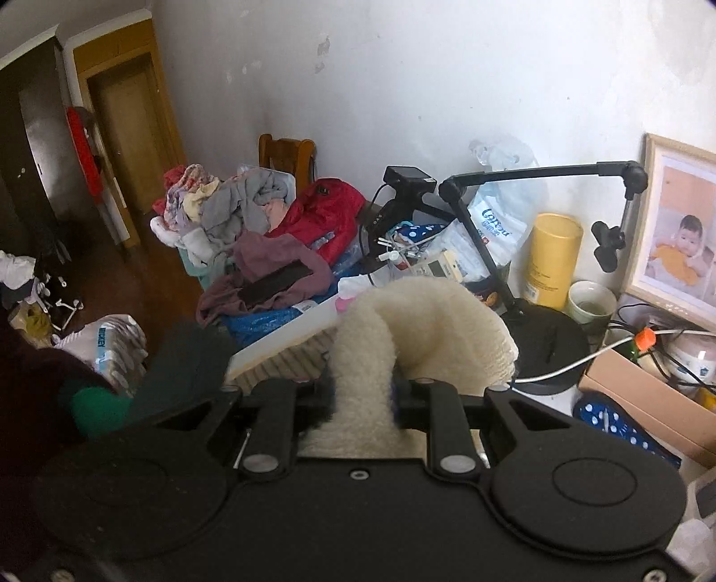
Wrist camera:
How far is the cluttered counter near (627, 403) from where the picture was taken? I need it in mm. Digits only.

313

the camera and the point at (105, 222) less than 5000 mm apart?

yes

camera to the point at (256, 344) distance pls
I need it in mm. Digits only.

548

distance from camera to the point at (378, 62)? I need it in mm. Digits only.

608

